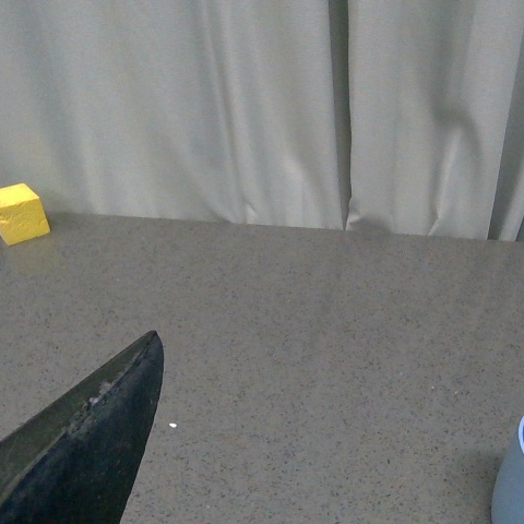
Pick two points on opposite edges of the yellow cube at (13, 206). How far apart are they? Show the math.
True span ≈ 8.3 cm
Edge pixels: (7, 186), (24, 240)
Span in the image = sqrt((24 - 7)^2 + (240 - 186)^2) = 57 px
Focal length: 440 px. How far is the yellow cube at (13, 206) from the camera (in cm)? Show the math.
Distance = focal length * true span / span in the image = 440 * 8.3 / 57 = 64.1 cm
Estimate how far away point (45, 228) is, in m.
0.645
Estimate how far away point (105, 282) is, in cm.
55.6
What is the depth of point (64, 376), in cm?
42.3
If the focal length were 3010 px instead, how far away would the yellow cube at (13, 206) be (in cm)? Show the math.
Distance = focal length * true span / span in the image = 3010 * 8.3 / 57 = 438.3 cm
